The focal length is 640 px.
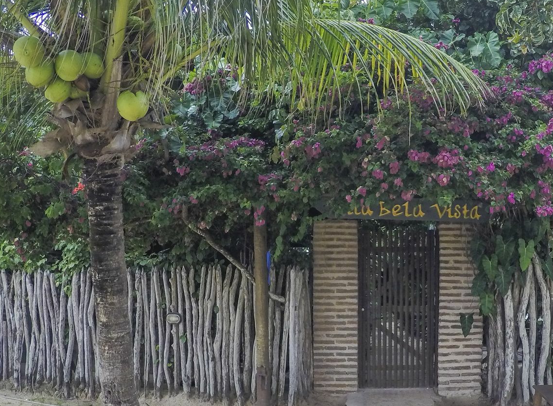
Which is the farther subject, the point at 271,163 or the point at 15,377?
the point at 15,377

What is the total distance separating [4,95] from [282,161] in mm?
2323

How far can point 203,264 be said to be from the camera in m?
6.66

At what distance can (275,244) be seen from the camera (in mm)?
6099

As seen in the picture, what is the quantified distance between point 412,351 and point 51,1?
4.75 metres

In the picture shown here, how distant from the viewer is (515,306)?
595cm

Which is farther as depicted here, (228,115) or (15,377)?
(15,377)

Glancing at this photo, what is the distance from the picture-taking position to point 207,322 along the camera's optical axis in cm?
647

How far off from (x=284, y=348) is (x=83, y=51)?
3736 mm

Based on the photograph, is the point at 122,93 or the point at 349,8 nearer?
the point at 122,93

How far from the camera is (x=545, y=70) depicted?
564 cm

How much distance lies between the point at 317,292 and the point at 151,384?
2054 mm

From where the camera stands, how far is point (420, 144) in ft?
17.3

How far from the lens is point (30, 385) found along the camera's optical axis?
737 cm

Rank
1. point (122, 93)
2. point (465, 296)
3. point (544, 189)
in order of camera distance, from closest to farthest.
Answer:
point (122, 93), point (544, 189), point (465, 296)

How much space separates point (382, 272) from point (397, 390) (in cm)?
122

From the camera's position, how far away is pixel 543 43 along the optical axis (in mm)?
5881

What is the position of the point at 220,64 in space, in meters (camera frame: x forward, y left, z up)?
(5.30, 0.44, 1.11)

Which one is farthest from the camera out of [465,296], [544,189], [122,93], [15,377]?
[15,377]

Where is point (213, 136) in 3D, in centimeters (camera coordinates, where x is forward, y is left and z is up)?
(603, 58, 61)

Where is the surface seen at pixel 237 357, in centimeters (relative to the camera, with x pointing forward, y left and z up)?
(637, 39, -156)

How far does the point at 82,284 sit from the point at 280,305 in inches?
88.2

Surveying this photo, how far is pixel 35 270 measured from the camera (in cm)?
755
